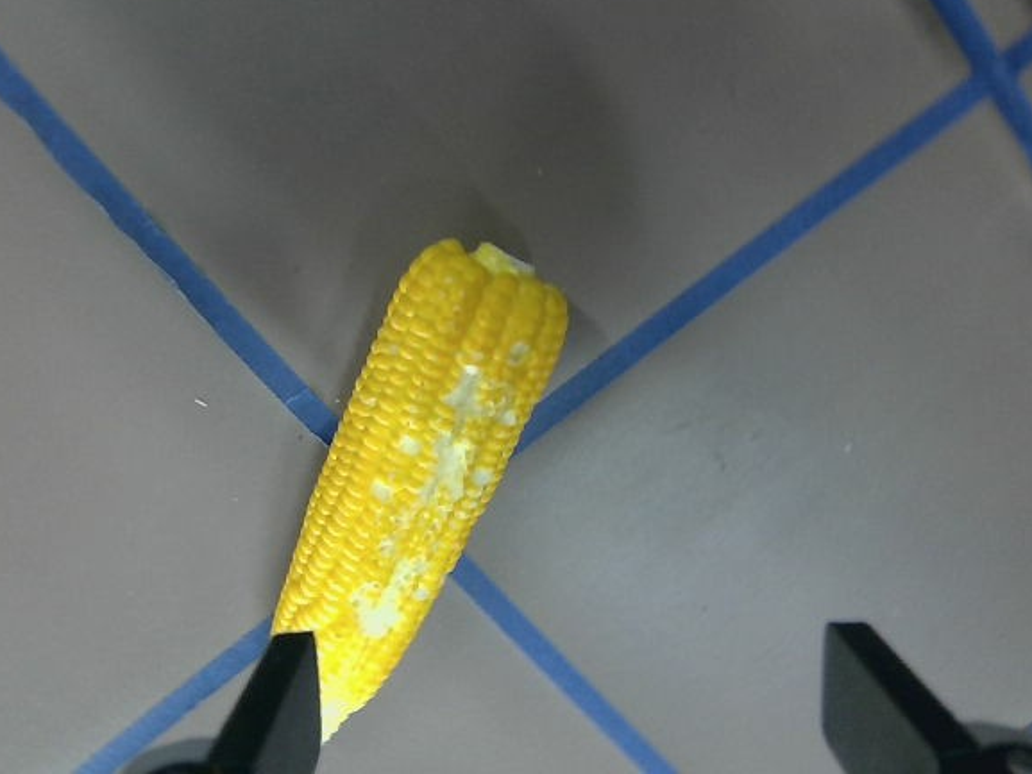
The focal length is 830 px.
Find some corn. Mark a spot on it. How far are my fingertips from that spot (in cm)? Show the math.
Where the fingertips would meet: at (564, 645), depth ≈ 16.0 cm
Corn: at (469, 340), depth ≈ 22.7 cm
Forward = object depth − fingertip depth = 22.7 − 16.0 = 6.7 cm
Right of the fingertips ≈ -2.1 cm
Down from the fingertips ≈ -6.0 cm
Total distance = √(forward² + right² + down²) = √(6.7² + (-2.1)² + (-6.0)²) = 9.2 cm
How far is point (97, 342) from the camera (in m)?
0.26
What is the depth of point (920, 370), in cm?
28.9
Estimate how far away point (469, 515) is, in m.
0.25
